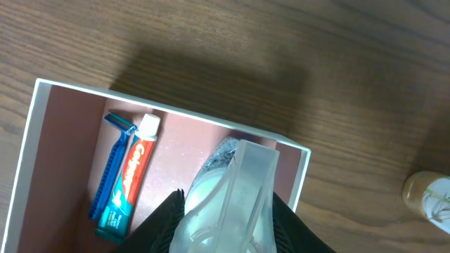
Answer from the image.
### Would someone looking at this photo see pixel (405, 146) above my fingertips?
Yes

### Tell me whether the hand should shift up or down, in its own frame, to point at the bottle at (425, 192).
Down

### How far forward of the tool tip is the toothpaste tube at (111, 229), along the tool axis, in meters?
0.099 m

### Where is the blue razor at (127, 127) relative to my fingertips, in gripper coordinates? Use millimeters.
Left by 93 mm; down by 23 mm; forward by 128 mm

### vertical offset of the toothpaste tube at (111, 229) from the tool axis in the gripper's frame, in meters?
Down by 0.128 m

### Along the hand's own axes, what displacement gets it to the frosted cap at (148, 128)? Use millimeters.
Left by 74 mm; down by 24 mm; forward by 129 mm

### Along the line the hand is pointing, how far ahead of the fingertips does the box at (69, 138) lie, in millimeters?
98 mm

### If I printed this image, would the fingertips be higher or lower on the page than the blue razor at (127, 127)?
Lower

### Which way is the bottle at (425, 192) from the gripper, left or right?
Right

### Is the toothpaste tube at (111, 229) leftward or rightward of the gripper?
Left

